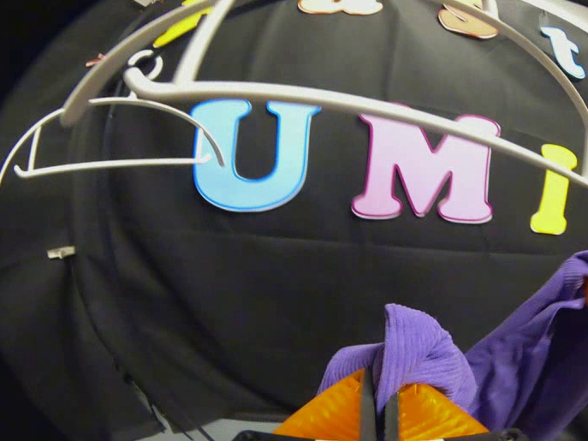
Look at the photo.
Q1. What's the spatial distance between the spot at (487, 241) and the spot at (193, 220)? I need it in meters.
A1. roughly 0.706 m

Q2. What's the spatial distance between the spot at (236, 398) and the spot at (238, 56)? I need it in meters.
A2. roughly 1.135 m

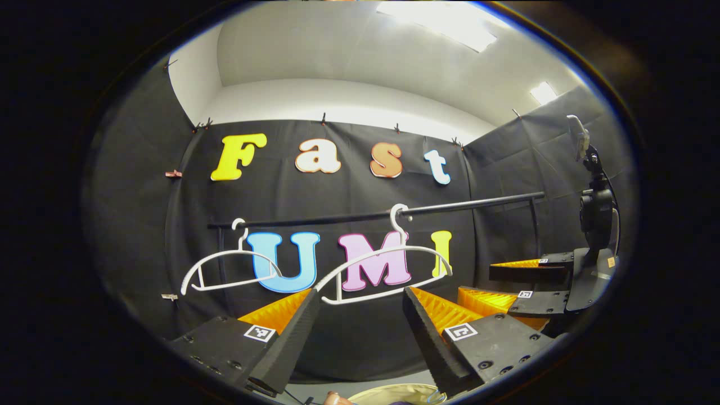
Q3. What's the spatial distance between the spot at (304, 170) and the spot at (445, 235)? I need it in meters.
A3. roughly 0.824 m

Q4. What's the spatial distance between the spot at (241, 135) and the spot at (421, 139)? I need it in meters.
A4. roughly 1.157 m

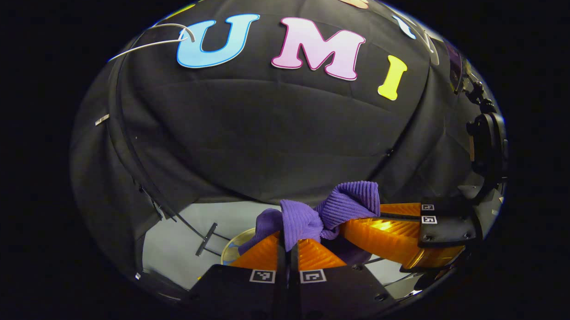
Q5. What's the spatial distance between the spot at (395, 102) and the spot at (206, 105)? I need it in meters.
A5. roughly 0.643 m

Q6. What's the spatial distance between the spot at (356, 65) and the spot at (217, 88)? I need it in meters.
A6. roughly 0.432 m

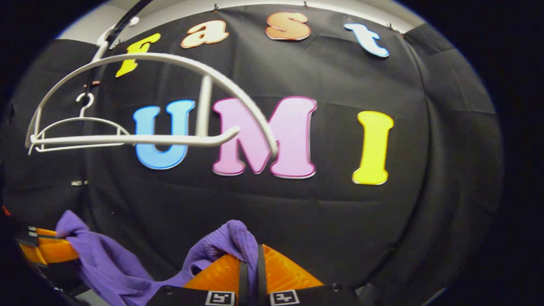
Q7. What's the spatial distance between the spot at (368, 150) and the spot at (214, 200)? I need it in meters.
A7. roughly 0.552 m

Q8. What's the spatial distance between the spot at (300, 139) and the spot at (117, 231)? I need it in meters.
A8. roughly 1.048 m

